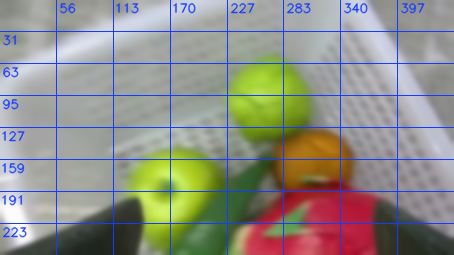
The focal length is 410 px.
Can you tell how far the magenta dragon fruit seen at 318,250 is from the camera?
9.5 in
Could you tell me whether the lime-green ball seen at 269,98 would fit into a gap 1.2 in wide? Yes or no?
no
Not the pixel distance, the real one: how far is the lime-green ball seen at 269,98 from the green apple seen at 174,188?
3.7 in
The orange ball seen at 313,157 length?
2.5 in
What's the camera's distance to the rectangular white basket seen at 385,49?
10.9 in
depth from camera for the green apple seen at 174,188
10.8 in
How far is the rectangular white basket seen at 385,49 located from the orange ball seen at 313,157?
3.7 in
